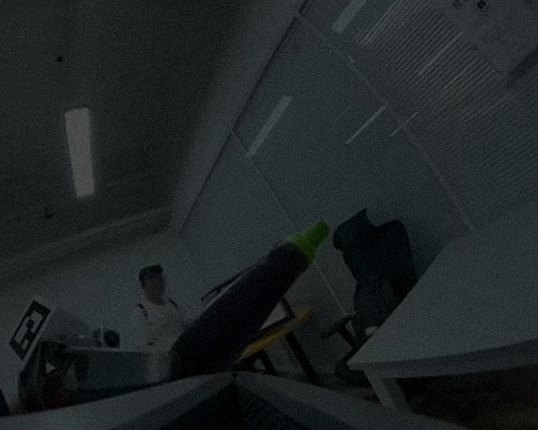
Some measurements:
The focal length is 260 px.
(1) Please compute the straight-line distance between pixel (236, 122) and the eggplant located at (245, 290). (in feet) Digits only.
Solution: 7.9
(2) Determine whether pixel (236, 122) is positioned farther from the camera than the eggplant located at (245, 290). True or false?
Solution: True
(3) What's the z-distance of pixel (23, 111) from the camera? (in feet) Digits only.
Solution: 7.0
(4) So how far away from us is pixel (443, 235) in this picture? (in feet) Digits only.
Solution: 4.4
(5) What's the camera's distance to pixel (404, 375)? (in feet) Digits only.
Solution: 1.9
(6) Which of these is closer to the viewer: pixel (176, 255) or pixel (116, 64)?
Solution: pixel (116, 64)
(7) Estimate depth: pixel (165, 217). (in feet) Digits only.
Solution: 13.5
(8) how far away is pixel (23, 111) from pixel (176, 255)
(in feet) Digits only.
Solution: 9.5
